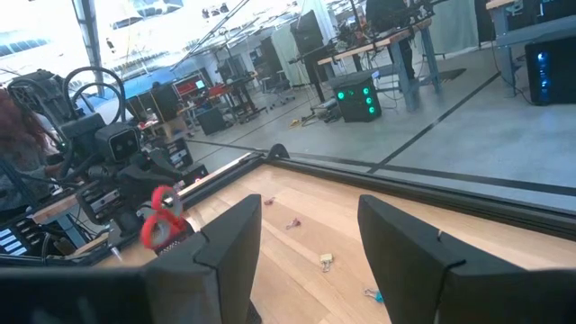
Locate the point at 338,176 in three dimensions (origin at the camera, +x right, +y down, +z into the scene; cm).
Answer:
(9.7, 2.9, 54.8)

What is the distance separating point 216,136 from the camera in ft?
17.346

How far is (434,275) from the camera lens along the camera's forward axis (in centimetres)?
6.2

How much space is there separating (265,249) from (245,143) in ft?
14.786

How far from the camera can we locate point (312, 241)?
0.416 meters

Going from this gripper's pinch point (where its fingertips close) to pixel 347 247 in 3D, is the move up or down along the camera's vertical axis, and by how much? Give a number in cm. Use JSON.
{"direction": "down", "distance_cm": 9.2}

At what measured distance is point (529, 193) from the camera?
1532 millimetres

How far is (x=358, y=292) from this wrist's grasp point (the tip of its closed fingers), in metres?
0.237

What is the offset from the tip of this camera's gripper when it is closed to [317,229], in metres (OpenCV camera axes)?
(0.035, 0.084, 0.333)

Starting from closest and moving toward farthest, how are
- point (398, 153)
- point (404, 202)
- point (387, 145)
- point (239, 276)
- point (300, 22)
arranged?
point (239, 276) < point (404, 202) < point (398, 153) < point (387, 145) < point (300, 22)

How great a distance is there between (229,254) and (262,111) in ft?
17.168

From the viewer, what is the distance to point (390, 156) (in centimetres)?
254.9

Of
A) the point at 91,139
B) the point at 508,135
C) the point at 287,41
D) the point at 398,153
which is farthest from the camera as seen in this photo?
the point at 287,41

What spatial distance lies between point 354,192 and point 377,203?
1.352 feet

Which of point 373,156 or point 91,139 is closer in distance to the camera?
point 91,139

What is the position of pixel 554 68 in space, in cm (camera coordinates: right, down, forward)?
(201.1, -69.7, 216.8)

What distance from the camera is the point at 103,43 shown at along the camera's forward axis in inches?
172.73

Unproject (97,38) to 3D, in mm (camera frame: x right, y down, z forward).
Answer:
(-2831, -1842, 4304)

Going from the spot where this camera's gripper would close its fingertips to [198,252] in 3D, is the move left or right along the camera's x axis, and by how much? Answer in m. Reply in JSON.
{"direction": "left", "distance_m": 0.030}

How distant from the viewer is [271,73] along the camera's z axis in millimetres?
5057

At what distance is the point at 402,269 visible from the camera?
0.244 feet

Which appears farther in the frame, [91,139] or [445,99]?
[445,99]

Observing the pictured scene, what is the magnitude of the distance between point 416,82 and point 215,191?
339.7cm

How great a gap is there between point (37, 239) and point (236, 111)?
369.1cm

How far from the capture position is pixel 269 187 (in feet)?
2.158

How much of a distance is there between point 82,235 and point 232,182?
4.878ft

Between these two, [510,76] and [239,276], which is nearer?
[239,276]
